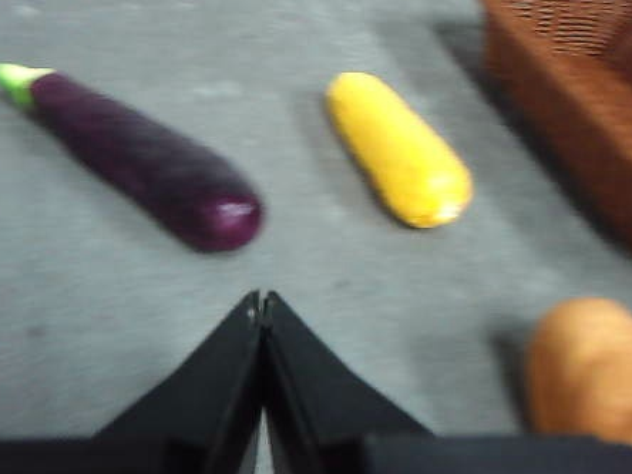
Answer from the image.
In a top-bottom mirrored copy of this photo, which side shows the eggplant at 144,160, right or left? left
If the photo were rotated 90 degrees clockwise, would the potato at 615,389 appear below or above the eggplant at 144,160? below
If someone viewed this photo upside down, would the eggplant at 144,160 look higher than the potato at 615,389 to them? no
